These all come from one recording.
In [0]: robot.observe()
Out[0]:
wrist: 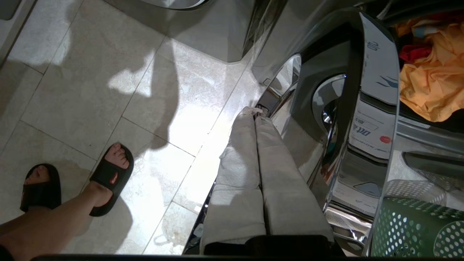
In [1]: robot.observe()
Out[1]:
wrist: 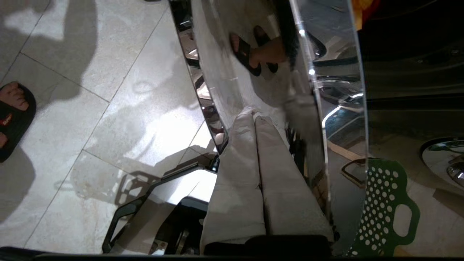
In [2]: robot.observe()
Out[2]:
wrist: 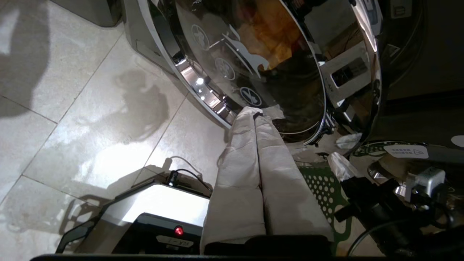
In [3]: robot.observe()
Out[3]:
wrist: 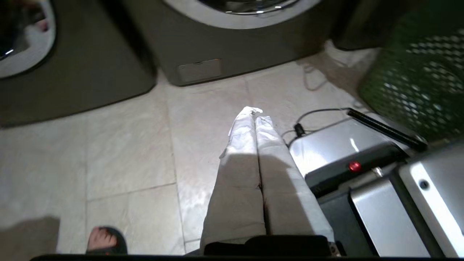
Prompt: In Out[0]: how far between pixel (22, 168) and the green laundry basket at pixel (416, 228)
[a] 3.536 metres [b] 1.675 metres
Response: b

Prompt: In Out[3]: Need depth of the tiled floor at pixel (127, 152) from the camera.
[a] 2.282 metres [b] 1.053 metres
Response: b

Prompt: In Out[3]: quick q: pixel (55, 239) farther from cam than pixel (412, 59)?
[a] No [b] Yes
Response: b

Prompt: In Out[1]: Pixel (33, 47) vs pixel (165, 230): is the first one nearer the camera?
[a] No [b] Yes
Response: a

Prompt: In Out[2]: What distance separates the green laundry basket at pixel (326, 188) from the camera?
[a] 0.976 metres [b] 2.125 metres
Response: a

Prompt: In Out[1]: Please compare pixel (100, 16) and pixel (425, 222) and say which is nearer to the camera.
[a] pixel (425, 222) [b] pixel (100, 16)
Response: b

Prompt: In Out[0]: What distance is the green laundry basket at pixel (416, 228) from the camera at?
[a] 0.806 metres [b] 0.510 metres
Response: a

